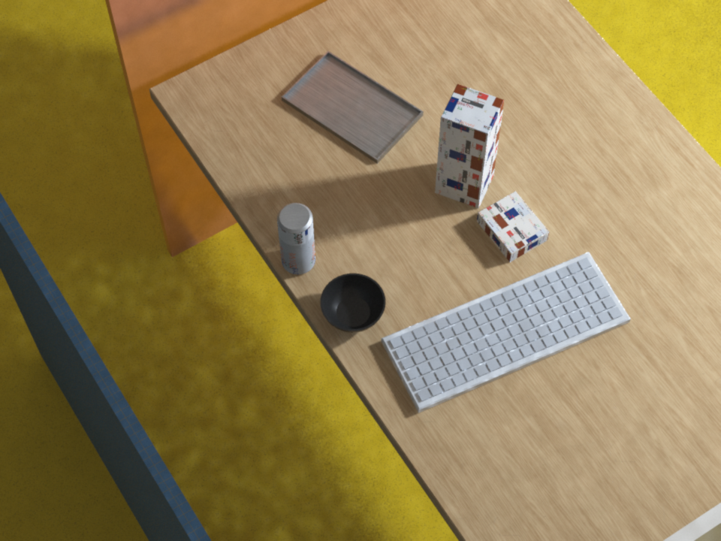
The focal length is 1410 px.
Report the depth value at the spot at (56, 528). (Unit: metres) No need to be exact. Answer: 2.7 metres
Can you estimate how far the box at (468, 145) is from the tray at (352, 107)? (Unit: metres) No need to be exact. Answer: 0.3 metres
What's the camera's distance to the box at (468, 145)? (Unit: metres) No need to be exact. Answer: 2.1 metres
Please tell me the depth of the spot at (550, 273) as seen from the camera. (Unit: metres) No need to be exact. Answer: 2.2 metres
How far off is the spot at (233, 200) from the spot at (527, 357)? (Unit: metres) No need to be exact. Answer: 0.5 metres
In this image, is the bowl at (352, 302) over 0.9 metres away from the camera? Return a boolean. Answer: True
How far into the scene is the tray at (352, 107), counting from the camera? (Unit: metres) No need to be exact. Answer: 2.3 metres
Tell me the distance between the camera and the spot at (296, 104). (Unit: metres) No need to be exact. Answer: 2.3 metres
